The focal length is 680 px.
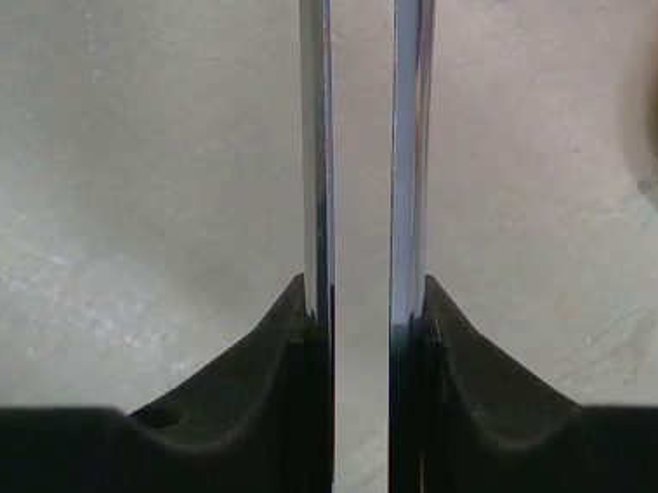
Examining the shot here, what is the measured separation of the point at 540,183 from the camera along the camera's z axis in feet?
0.800

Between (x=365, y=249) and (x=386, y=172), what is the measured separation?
0.027m

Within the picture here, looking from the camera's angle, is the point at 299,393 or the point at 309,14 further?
the point at 309,14

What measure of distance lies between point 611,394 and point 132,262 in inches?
8.16

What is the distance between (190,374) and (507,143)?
0.435 feet

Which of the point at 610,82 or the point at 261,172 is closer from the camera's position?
the point at 261,172

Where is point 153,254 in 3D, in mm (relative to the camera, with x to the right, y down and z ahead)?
(-52, 2, 207)

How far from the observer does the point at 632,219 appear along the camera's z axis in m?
0.264

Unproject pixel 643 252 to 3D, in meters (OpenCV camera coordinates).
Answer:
(0.128, 0.002, 0.271)

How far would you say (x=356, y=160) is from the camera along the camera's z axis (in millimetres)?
219

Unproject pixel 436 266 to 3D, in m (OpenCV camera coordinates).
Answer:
(0.038, 0.007, 0.241)

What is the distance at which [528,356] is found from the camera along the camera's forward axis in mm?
267

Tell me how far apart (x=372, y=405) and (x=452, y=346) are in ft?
0.512

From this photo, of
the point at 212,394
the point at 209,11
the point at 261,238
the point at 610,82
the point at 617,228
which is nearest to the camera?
the point at 212,394

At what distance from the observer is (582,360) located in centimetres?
27.8

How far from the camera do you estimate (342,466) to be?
0.837 ft

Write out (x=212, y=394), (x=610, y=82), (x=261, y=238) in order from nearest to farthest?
(x=212, y=394)
(x=261, y=238)
(x=610, y=82)

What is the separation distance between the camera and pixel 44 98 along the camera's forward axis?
0.606 feet

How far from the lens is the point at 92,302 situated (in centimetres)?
20.6

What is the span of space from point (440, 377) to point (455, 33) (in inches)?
6.02

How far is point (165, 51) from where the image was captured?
0.190 meters

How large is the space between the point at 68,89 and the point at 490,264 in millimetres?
152

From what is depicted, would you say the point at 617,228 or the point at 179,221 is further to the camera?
the point at 617,228
